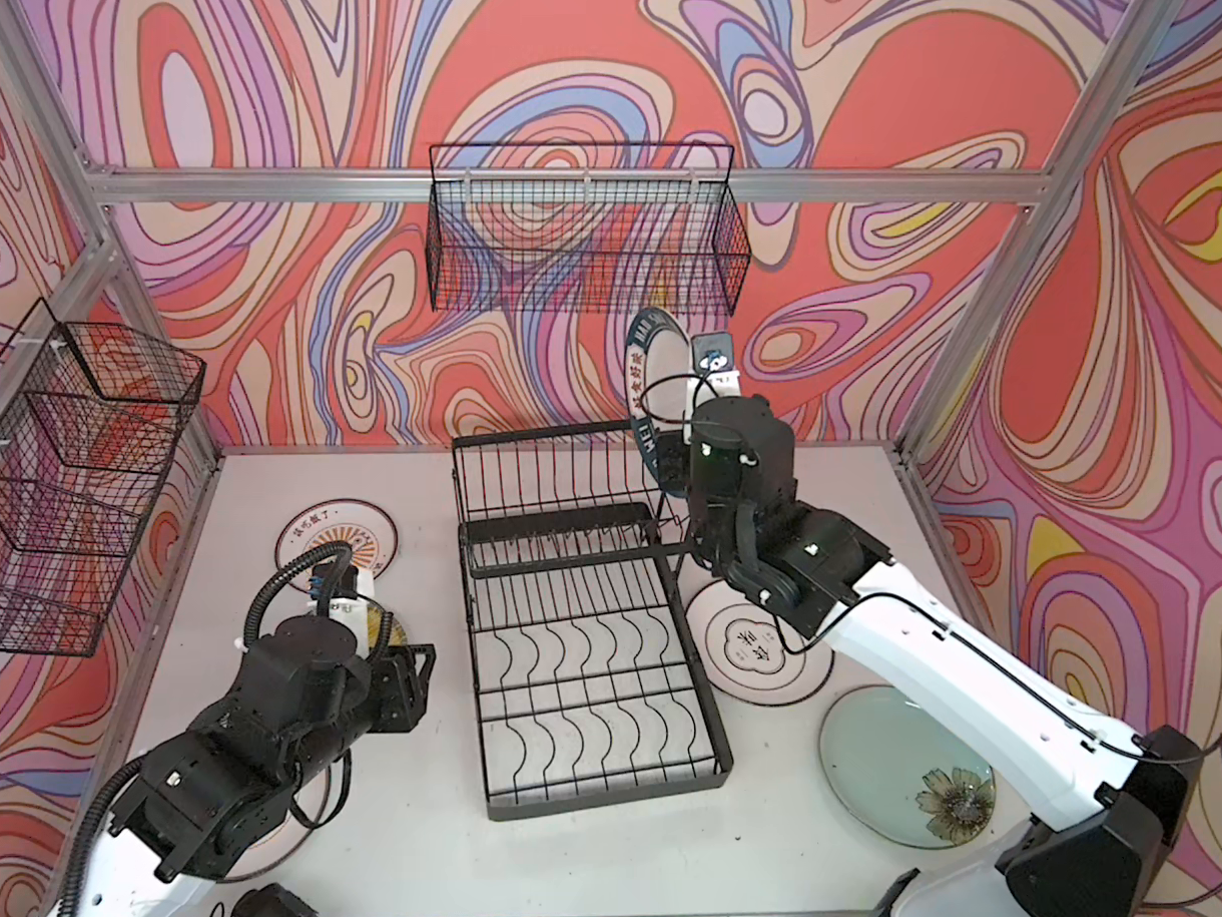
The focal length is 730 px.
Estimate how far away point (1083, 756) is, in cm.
42.6
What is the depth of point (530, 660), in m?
0.959
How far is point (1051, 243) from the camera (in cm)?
94.2
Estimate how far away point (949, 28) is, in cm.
80.2
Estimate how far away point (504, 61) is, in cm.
83.7
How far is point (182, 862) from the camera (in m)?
0.435
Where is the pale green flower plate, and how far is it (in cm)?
(917, 787), 86.0 cm
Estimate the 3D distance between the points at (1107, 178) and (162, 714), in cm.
130.9
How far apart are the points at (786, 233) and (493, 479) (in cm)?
52.8
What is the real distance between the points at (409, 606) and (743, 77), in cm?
79.0
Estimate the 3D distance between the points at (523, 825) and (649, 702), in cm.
21.6
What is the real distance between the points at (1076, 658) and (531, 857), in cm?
70.1
